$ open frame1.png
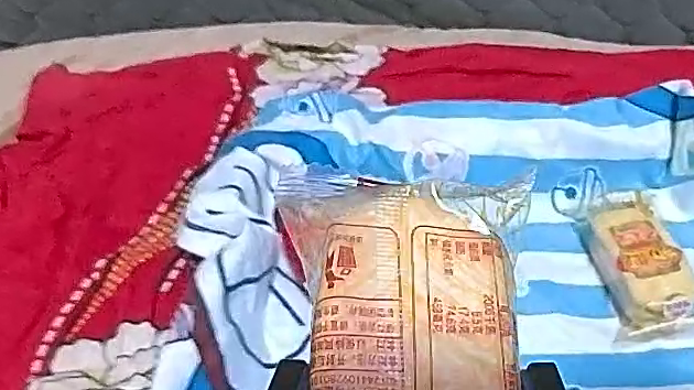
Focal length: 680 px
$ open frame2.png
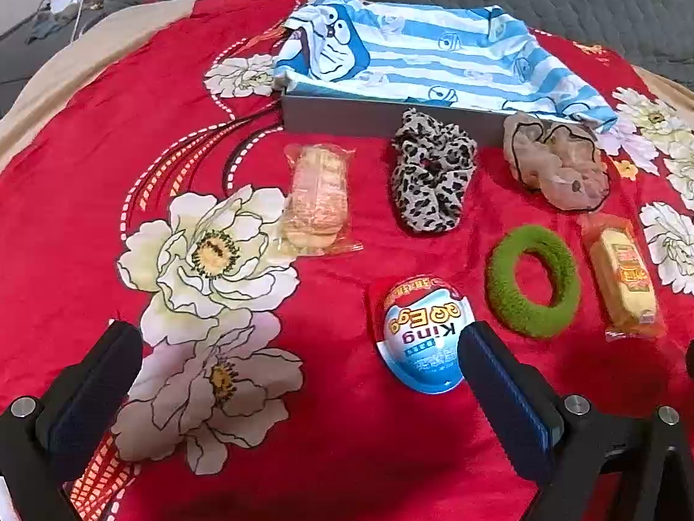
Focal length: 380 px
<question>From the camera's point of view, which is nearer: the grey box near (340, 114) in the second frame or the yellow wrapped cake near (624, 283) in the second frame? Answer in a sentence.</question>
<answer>That's the yellow wrapped cake.</answer>
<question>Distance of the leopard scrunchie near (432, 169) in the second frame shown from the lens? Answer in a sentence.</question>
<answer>I'd estimate 235 millimeters.</answer>
